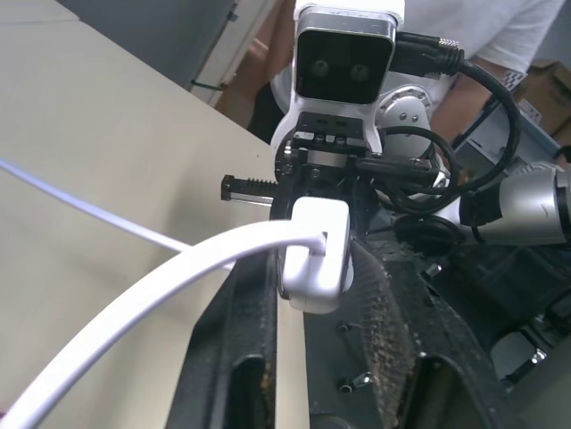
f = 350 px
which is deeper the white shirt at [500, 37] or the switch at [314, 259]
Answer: The white shirt.
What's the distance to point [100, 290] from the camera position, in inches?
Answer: 8.4 in.
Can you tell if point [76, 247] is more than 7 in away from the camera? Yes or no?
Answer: Yes.
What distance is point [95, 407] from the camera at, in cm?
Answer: 16.9 cm.
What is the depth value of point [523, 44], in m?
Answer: 0.663 m.
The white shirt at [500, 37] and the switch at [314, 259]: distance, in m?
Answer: 0.792 m.
